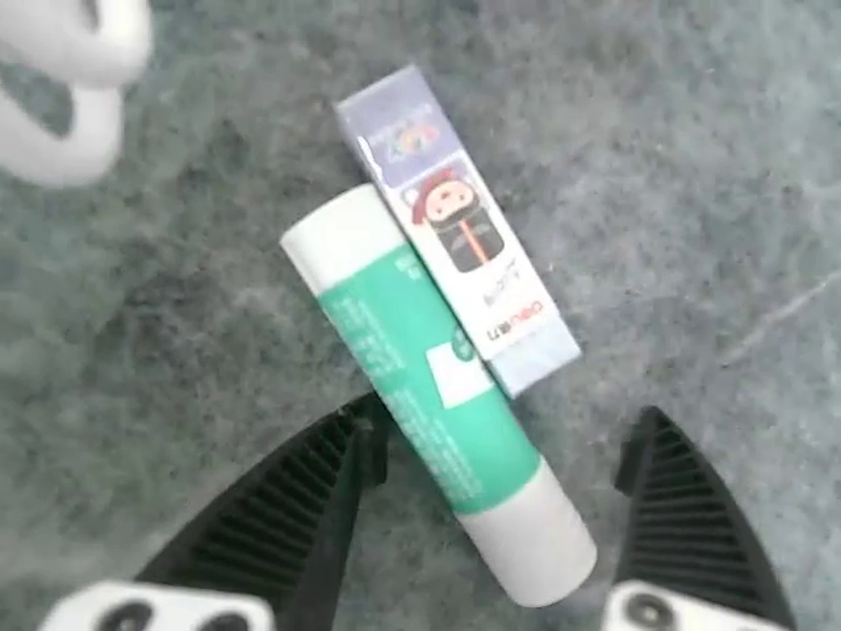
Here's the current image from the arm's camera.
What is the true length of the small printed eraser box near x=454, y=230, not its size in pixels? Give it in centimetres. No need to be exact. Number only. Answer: 6
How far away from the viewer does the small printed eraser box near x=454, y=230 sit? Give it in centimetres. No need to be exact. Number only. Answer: 11
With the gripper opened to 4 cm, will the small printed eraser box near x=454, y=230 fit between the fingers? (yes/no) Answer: Yes.
